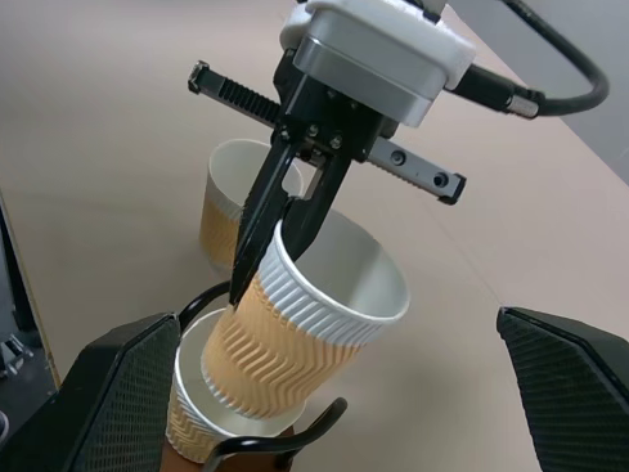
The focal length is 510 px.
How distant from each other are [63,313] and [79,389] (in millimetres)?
307

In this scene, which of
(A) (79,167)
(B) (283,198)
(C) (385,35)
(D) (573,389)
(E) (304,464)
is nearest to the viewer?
(D) (573,389)

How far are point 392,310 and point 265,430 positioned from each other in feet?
0.32

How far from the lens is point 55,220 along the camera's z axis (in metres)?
0.39

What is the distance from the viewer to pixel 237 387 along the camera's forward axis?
231 mm

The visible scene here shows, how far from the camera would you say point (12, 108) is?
0.44 m

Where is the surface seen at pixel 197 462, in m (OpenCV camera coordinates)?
(-0.068, 0.133, 0.292)

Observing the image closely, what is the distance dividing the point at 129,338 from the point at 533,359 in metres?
0.07

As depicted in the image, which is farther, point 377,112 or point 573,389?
point 377,112

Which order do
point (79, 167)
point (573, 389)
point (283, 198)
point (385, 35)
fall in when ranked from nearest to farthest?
1. point (573, 389)
2. point (385, 35)
3. point (283, 198)
4. point (79, 167)

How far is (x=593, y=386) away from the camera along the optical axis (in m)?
0.07

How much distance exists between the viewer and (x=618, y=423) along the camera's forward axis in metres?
0.07

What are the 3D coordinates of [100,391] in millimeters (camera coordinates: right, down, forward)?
(-28, 21, 66)

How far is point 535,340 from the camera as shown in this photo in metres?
0.09

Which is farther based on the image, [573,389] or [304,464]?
[304,464]

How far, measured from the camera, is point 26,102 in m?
0.45

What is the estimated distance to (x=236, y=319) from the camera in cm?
22.2

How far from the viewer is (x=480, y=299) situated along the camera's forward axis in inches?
19.17

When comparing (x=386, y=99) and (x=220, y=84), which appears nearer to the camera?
(x=386, y=99)

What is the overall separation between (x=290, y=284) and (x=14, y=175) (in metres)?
0.31

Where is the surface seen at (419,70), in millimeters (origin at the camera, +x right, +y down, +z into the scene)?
(32, -50, 160)

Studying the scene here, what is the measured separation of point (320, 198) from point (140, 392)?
140 millimetres
